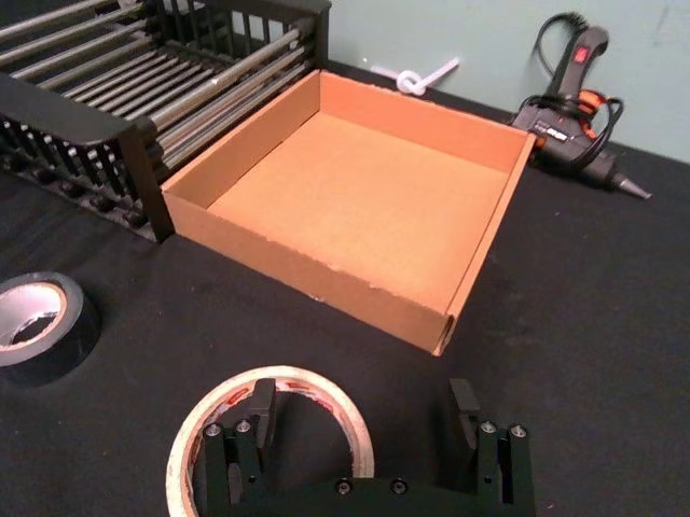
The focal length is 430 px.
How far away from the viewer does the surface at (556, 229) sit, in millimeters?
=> 314 mm
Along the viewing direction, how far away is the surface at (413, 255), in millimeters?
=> 290 mm
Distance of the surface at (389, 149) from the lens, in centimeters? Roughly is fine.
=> 37 cm
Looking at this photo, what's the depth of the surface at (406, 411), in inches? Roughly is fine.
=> 9 in
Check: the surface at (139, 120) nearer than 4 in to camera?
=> no
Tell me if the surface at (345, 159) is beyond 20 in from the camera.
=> no
